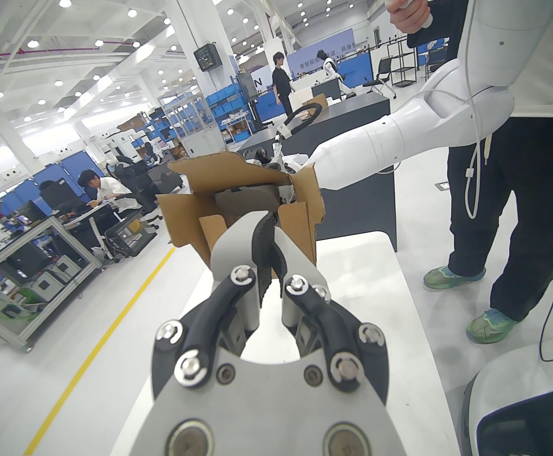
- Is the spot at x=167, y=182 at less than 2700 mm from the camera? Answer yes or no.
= No.
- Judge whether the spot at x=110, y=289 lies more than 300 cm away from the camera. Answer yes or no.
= No.
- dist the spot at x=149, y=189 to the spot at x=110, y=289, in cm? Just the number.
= 226.0
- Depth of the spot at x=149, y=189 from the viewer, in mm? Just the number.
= 3880
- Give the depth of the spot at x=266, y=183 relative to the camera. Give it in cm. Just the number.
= 17.2
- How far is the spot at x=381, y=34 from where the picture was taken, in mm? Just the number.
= 4953
